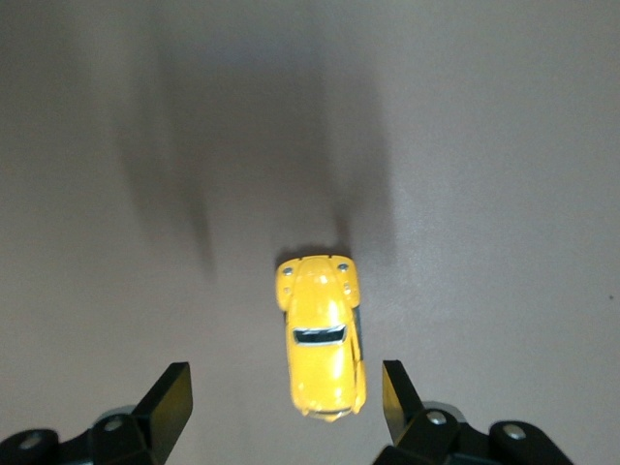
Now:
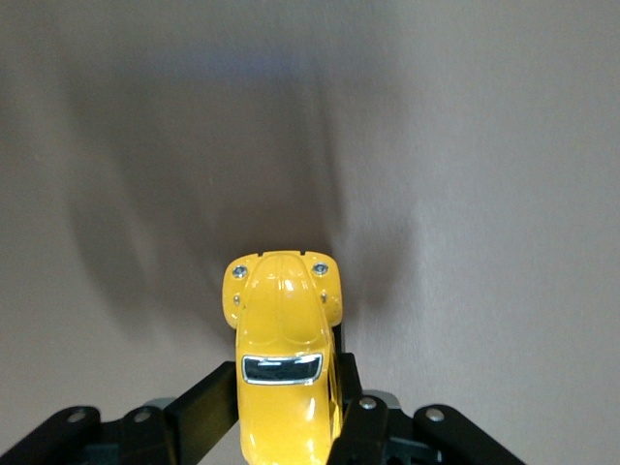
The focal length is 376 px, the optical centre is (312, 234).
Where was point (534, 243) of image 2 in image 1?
[524, 358]
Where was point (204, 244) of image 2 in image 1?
hidden
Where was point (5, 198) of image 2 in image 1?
[158, 310]
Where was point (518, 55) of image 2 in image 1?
[516, 239]
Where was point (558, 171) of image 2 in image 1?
[541, 313]
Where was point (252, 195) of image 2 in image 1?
hidden
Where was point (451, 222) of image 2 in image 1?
[467, 342]
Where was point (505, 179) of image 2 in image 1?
[505, 317]
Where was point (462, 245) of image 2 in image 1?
[474, 357]
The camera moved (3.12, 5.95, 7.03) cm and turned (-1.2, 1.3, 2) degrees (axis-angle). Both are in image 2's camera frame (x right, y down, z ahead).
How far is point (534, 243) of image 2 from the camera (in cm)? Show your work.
Match in image 1: (524, 358)
Lens distortion: small
Without the rotation = (524, 358) rotated by (1.2, -1.3, -2) degrees = (516, 341)
Parallax in y = 341 - 243 = 98 px
Pixels from centre = 341 - 234 = 107 px
Depth = (focal length * move down - pixels from centre * move ahead) / parallax = (376 * 5.95 - 107 * 7.03) / 98 = (2237.2 - 752.21) / 98 = 1484.99 / 98 = 15.2 cm
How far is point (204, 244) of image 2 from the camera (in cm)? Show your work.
Match in image 1: hidden, so can't triangulate
Depth by eye ~ 15.7 cm
